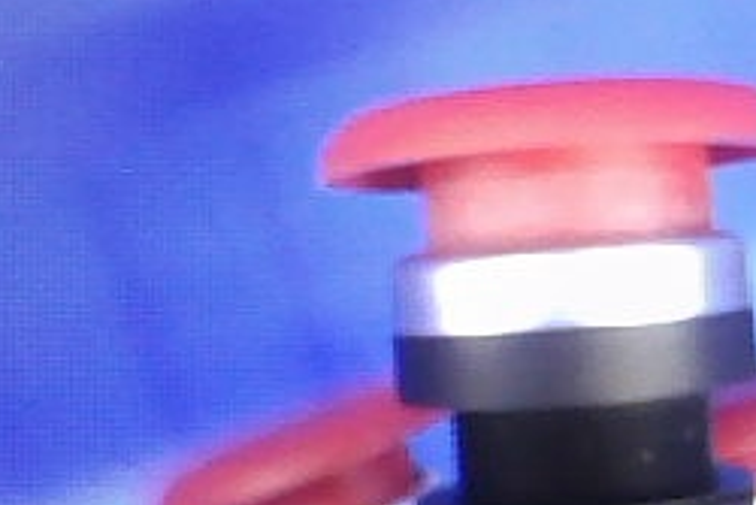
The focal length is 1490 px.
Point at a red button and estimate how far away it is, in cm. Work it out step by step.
Position in the image: (570, 161)
Edges: (556, 84), (571, 244)
Size in the image = sqrt((571 - 556)**2 + (244 - 84)**2) = 161 px
Actual size ~ 1.2 cm
Distance = focal length * actual size / size in the image = 1490 * 1.2 / 161 = 11.1 cm
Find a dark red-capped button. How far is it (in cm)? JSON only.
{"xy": [306, 479], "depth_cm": 17.9}
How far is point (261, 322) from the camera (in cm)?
21.3
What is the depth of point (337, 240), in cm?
21.3
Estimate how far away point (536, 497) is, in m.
0.114
